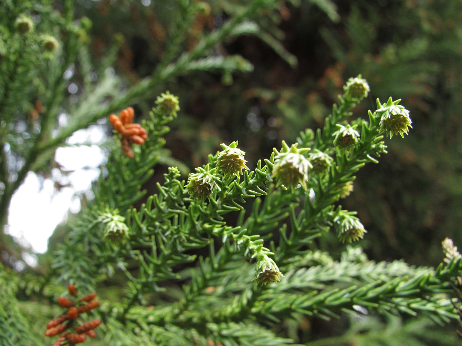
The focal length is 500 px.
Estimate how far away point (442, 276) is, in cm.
20.9
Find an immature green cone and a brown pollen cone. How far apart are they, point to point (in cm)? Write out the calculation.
Immature green cone: at (291, 167), depth ≈ 15.5 cm
Brown pollen cone: at (128, 130), depth ≈ 23.0 cm
Difference in the image plane ≈ 6.7 cm
Depth difference = 23.0 − 15.5 = 7.5 cm
Straight-line distance = √(difference in the image plane² + depth difference²) = √(6.7² + 7.5²) = 10.1 cm
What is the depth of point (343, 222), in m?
0.202
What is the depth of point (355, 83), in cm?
22.2
